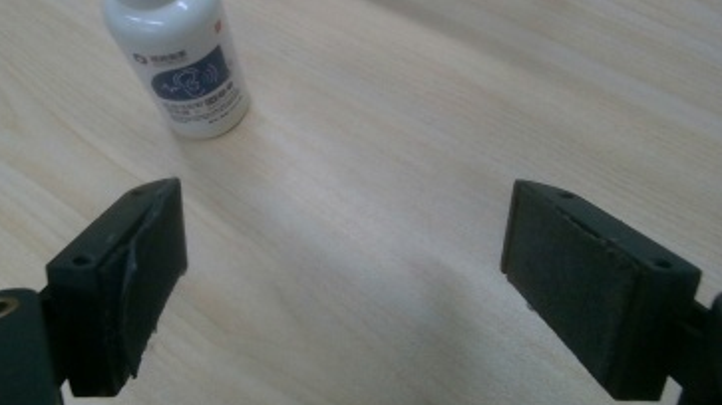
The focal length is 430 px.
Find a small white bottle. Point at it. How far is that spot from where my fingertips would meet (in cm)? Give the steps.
Where the fingertips would meet: at (337, 197), depth ≈ 11.2 cm
Small white bottle: at (174, 40), depth ≈ 10.7 cm
Ahead = object depth − fingertip depth = 10.7 − 11.2 = -0.5 cm
Right of the fingertips ≈ -4.1 cm
Down from the fingertips ≈ -3.9 cm
Total distance = √(ahead² + right² + down²) = √((-0.5)² + (-4.1)² + (-3.9)²) = 5.7 cm
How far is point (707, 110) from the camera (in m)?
0.145
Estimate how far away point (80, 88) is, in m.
0.161
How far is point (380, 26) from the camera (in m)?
0.166
